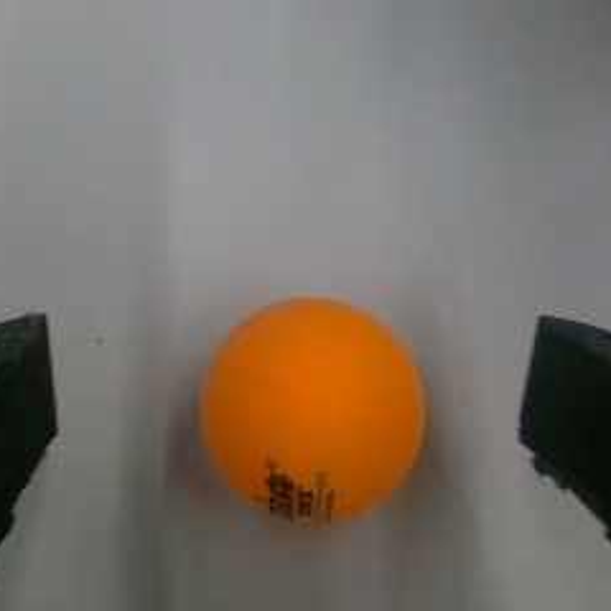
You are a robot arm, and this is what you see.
> Looking at the orange ball at (314, 411), how wide is it?
[a] 2 centimetres
[b] 19 centimetres
[c] 4 centimetres
[d] 9 centimetres
c
> From this vantage point, how far off is the orange ball at (314, 411)?
[a] 4 centimetres
[b] 17 centimetres
[c] 9 centimetres
c
